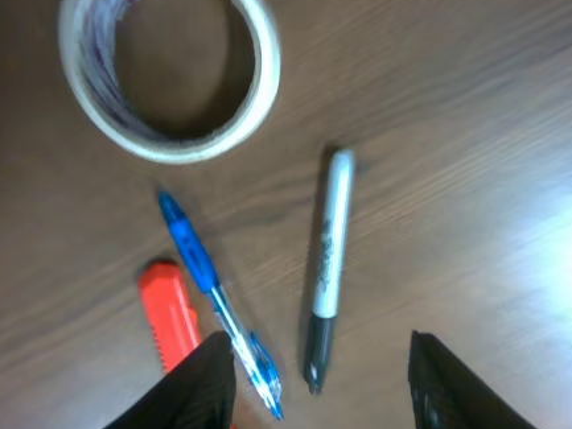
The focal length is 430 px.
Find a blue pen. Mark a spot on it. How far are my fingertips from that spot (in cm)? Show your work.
Where the fingertips would meet: at (322, 352), depth ≈ 9.5 cm
Blue pen: at (252, 354), depth ≈ 24.1 cm
Ahead = object depth − fingertip depth = 24.1 − 9.5 = 14.6 cm
Right of the fingertips ≈ -4.0 cm
Down from the fingertips ≈ 5.5 cm
Total distance = √(ahead² + right² + down²) = √(14.6² + (-4.0)² + 5.5²) = 16.1 cm
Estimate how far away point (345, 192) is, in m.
0.21
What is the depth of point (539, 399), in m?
0.24
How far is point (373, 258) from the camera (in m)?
0.23
